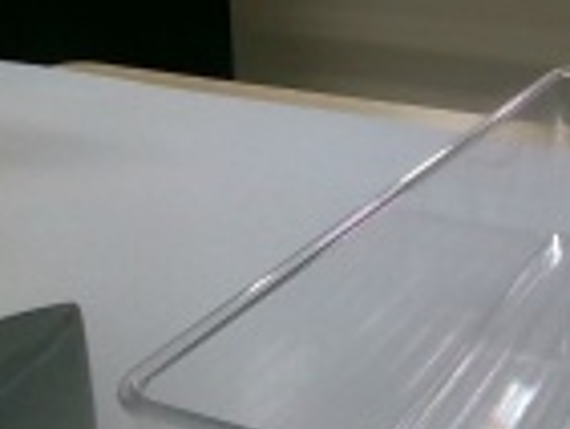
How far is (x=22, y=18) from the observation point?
169.8 centimetres

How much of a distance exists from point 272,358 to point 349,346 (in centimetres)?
3.6

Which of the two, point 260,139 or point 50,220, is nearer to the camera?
point 50,220

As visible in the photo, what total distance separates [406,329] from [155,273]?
0.484ft

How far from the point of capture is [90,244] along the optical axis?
0.40 metres

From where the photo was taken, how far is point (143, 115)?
1.911ft

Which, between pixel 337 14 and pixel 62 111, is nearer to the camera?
pixel 62 111

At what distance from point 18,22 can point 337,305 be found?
1597 millimetres

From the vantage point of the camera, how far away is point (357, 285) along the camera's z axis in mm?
219

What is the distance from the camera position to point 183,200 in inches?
17.34

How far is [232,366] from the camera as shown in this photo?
17.8 cm

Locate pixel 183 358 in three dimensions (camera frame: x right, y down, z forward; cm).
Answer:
(-1.8, 2.6, 16.5)

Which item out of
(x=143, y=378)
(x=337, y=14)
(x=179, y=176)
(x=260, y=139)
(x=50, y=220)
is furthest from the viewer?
(x=337, y=14)

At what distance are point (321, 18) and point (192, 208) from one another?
4.784 feet

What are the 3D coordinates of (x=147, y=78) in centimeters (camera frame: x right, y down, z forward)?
(-10.9, -11.1, 76.9)

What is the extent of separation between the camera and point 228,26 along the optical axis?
1.57m

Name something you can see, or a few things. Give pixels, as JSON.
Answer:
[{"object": "clear plastic bin", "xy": [495, 378]}]

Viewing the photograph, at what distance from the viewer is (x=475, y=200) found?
277 millimetres
